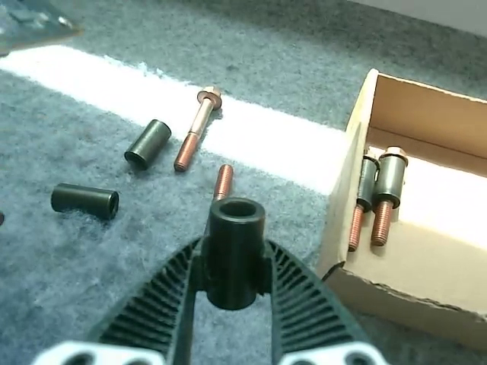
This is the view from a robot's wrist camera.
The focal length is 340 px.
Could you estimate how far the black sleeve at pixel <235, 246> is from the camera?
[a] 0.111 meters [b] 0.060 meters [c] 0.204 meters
[a]
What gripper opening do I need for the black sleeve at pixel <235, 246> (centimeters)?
2.2 centimeters
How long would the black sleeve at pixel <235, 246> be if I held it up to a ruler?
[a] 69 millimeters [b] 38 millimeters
[b]
